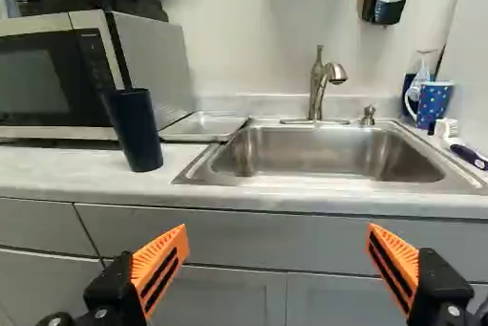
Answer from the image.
Input: The brush seen at (470, 156) or the blue dotted mug seen at (434, 102): which one is farther away from the camera?
Output: the blue dotted mug
Input: Compare the depth of the dark blue cup seen at (134, 130) and the microwave seen at (29, 76); which is closer to the camera?
Output: the dark blue cup
Input: How long is the dark blue cup seen at (134, 130) from one end to the other?
Output: 17.0 cm
Input: Straight-line distance, the brush seen at (470, 156) to the dark blue cup seen at (134, 130)?
Output: 73.5 cm
Input: How far is the steel sink seen at (329, 153) from the faucet seen at (320, 84)?
Output: 23.6 cm
